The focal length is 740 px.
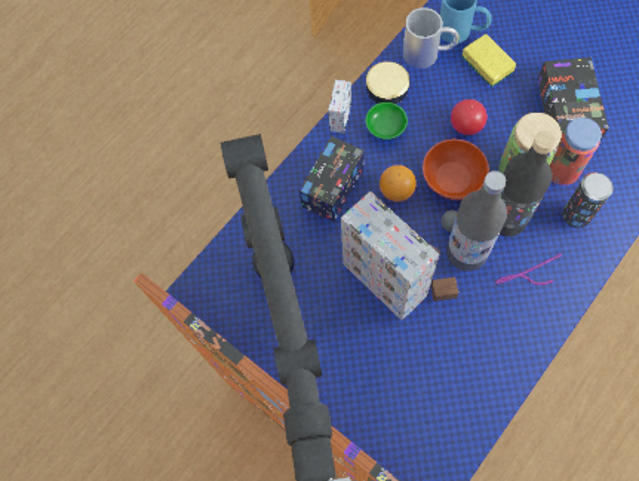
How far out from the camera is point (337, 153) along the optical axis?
135.1 cm

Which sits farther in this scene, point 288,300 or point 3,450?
point 3,450

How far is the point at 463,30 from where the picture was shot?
4.843 feet

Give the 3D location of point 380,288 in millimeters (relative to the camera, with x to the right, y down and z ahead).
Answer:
(104, 82, 1270)

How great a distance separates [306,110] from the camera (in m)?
2.46

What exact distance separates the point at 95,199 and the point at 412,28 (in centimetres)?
130.5

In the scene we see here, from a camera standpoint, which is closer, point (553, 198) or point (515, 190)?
point (515, 190)

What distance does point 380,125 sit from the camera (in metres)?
1.45

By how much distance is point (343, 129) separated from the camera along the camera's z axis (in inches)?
56.64

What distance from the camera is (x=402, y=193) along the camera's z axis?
1.35 metres

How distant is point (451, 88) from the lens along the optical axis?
1.48 m

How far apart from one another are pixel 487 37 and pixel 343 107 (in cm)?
34.9

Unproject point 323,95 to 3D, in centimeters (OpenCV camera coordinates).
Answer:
(1.5, -48.3, 247.6)

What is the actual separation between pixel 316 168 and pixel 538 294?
1.503 feet

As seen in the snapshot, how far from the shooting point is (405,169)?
1.35 meters

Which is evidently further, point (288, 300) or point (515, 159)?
point (515, 159)

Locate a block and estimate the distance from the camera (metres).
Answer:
(444,288), 1.295 metres

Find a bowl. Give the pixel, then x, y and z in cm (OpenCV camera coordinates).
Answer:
[455,168], at (26.0, -13.7, 140.8)

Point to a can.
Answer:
(387, 83)

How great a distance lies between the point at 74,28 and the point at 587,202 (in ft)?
6.60
